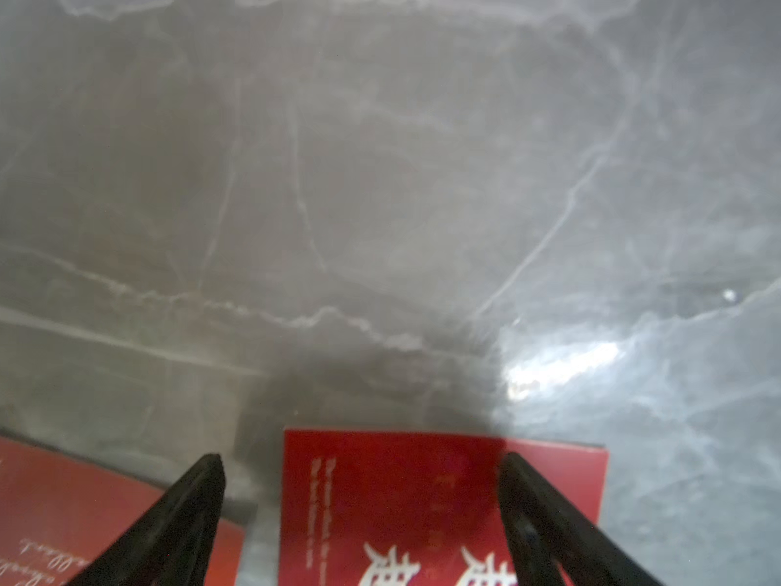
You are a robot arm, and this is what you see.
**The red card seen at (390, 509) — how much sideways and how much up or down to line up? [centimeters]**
1.0 cm right and 1.5 cm down.

